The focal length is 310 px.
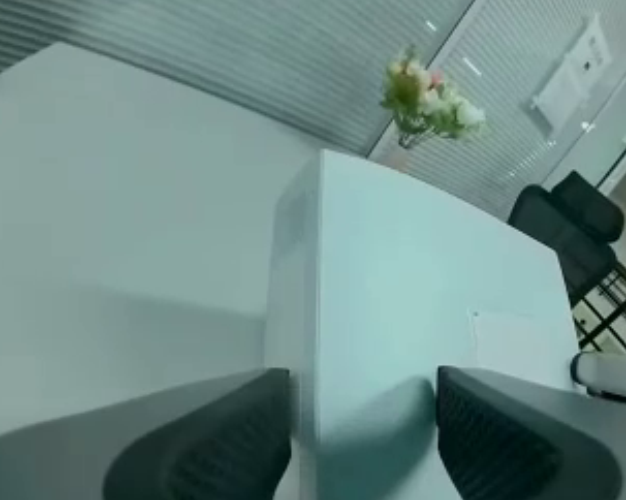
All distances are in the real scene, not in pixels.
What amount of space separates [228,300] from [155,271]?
0.075 metres

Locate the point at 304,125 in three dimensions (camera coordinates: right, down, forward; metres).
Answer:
(-0.030, -0.356, 0.859)

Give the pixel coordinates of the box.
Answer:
[408,296]

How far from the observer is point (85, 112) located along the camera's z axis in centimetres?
41.2

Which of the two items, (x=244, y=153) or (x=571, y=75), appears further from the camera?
(x=571, y=75)

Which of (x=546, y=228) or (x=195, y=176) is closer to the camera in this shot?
(x=195, y=176)

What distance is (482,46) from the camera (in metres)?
0.794

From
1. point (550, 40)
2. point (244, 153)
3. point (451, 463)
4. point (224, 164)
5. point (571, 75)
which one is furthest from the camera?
point (571, 75)

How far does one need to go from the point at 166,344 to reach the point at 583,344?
3.007 m

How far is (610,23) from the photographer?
31.18 inches

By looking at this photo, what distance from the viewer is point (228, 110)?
2.233 feet

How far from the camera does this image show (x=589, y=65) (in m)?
0.925

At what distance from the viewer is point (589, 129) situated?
4.098 ft

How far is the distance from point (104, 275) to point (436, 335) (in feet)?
0.906

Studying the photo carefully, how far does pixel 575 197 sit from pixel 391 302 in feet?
4.552

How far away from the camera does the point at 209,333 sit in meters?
0.275

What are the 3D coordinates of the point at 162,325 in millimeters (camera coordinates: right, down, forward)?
(-128, 64, 258)

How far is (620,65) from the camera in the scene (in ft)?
3.191
